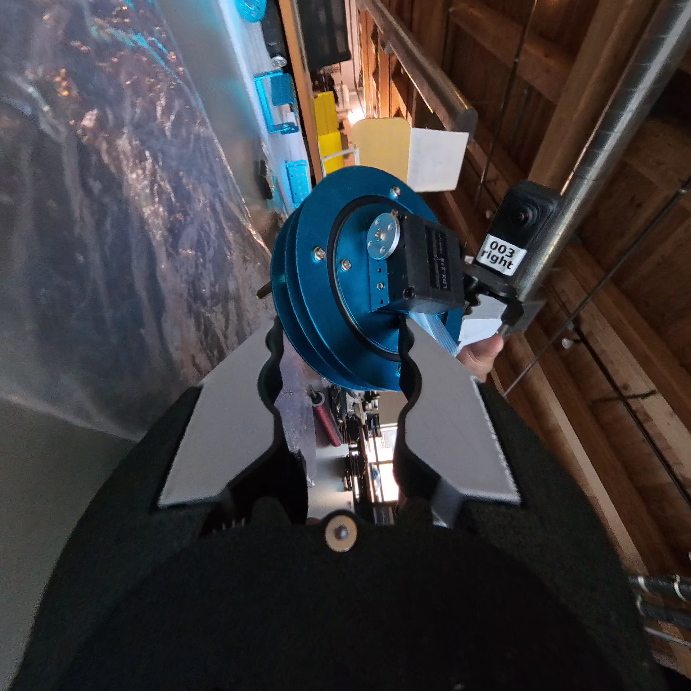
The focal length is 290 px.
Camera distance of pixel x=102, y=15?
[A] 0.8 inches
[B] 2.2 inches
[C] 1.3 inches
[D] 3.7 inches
[D]
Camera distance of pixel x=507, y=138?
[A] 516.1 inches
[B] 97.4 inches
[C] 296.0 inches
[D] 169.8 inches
[D]
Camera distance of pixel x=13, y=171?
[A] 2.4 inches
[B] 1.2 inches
[A]
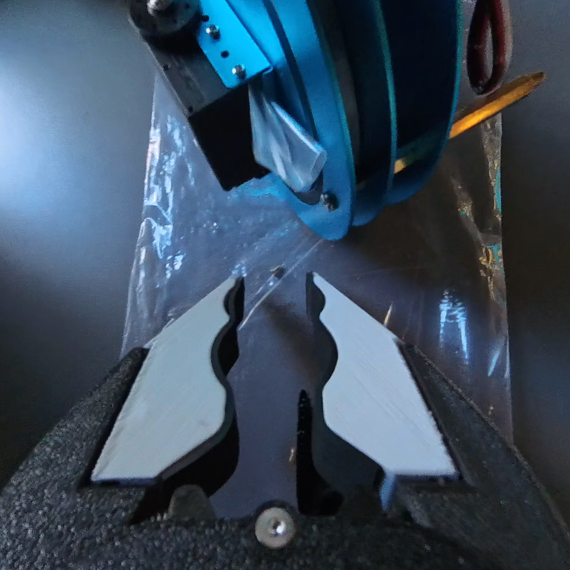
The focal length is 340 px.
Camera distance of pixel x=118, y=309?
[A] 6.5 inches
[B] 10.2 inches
[A]
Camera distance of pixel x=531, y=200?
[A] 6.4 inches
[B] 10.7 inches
[A]
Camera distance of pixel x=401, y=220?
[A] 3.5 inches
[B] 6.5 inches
[B]
